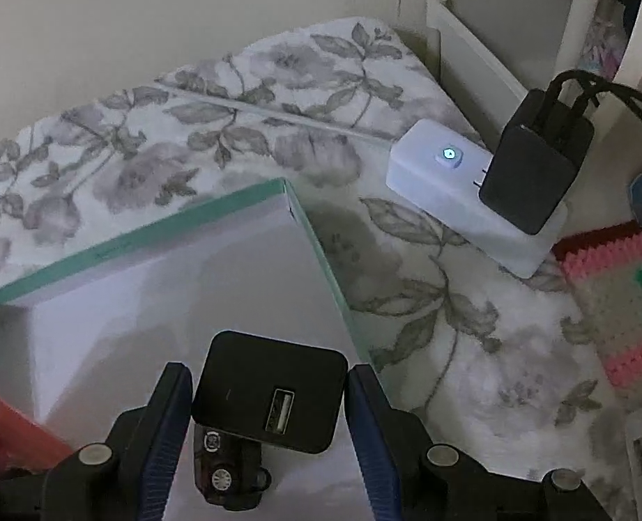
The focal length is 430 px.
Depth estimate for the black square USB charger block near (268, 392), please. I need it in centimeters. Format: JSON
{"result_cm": 11.6}
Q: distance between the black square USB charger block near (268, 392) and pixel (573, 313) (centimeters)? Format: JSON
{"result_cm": 21.0}
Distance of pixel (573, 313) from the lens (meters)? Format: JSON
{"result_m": 0.234}
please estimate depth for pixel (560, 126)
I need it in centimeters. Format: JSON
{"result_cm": 17.6}
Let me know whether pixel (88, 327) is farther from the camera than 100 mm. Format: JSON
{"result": true}
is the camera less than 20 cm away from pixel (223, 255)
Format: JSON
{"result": false}
